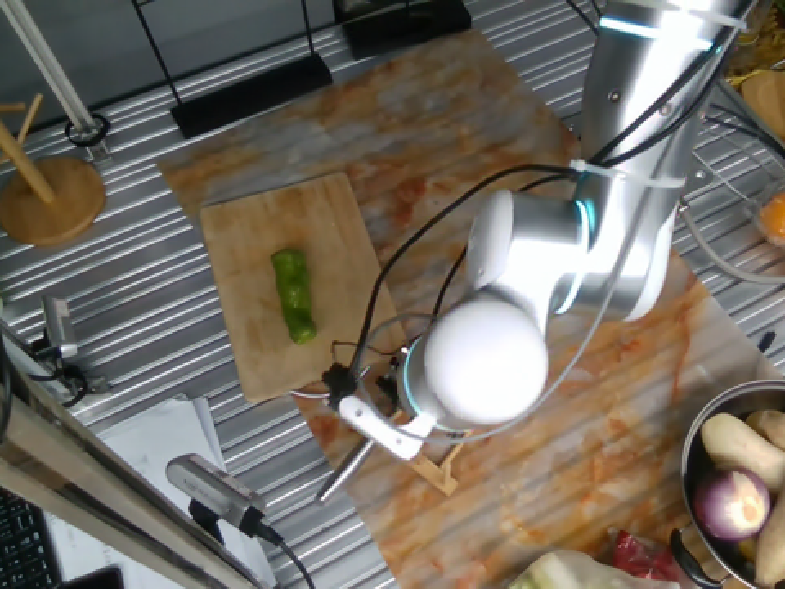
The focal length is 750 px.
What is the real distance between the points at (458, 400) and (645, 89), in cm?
26.8
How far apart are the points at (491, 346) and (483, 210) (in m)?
0.134
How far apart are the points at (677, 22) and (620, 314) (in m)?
0.238
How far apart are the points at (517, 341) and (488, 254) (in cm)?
9.1
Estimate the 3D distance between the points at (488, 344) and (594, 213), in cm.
16.6
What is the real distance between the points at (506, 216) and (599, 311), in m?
0.119
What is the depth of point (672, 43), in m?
0.547
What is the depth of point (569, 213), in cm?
61.9
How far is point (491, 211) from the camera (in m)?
0.603
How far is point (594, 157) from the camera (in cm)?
60.5
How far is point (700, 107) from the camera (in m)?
0.578
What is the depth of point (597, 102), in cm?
58.6
